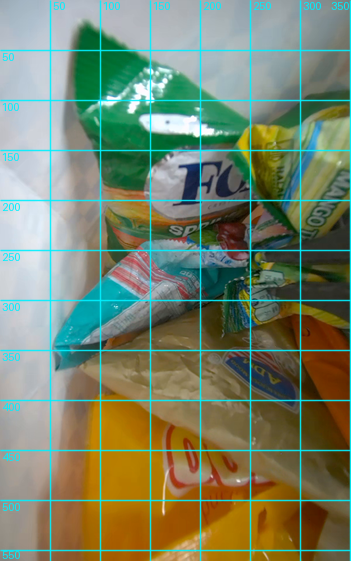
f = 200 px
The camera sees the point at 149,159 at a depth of 2.7 in.
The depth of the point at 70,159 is 3.0 in.
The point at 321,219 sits 2.8 in from the camera.
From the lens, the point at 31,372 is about 3.1 in away.
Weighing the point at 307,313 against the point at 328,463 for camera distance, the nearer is the point at 328,463.
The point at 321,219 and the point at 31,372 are 4.7 in apart.
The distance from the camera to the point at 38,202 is 3.1 in.
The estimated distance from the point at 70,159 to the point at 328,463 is 5.3 in.
